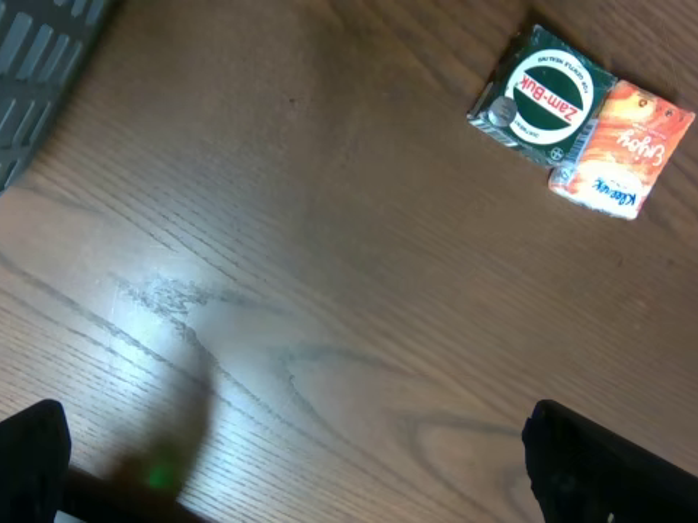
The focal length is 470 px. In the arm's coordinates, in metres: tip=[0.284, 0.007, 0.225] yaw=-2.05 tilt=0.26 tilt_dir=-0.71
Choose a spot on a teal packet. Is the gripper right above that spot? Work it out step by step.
Teal packet: pixel (537, 108)
Spot straight below the gripper: (270, 242)
Gap right in the image ≈ 0.163 m
Gap up in the image ≈ 0.090 m
Image right, in the arm's axes = (cos(yaw), sin(yaw)) = (cos(-2.05), sin(-2.05)) = (-0.461, -0.887)
Image up, in the arm's axes = (-sin(yaw), cos(yaw)) = (0.887, -0.461)
Move = gap right · image right + gap up · image up = 0.163 · (-0.461, -0.887) + 0.090 · (0.887, -0.461) = (0.005, -0.186) m
Target = tip + move = (0.284, 0.007) + (0.005, -0.186) = (0.289, -0.179) m
Length of the move = √(0.005² + (-0.186)²) = 0.186 m
Lined up (within 0.02 m)? 0.186 ≥ 0.02, so no
